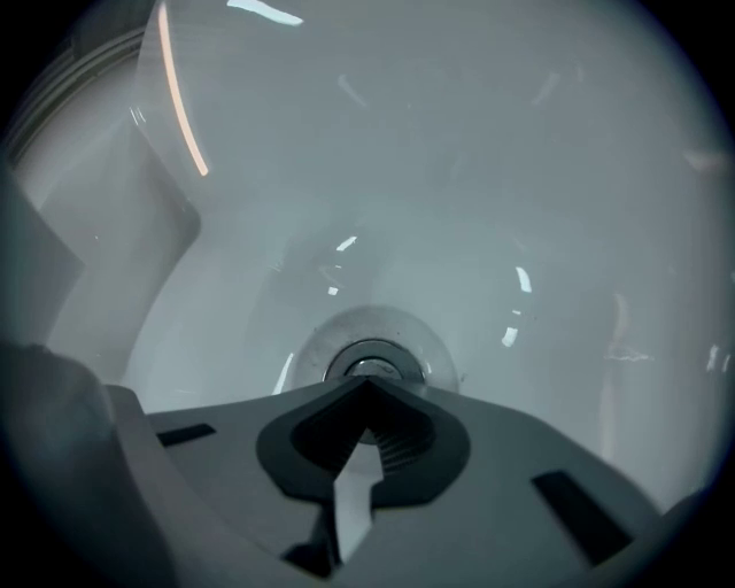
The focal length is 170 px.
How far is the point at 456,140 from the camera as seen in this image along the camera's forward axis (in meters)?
0.234

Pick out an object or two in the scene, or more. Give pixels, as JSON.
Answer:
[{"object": "stopper", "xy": [370, 365]}]
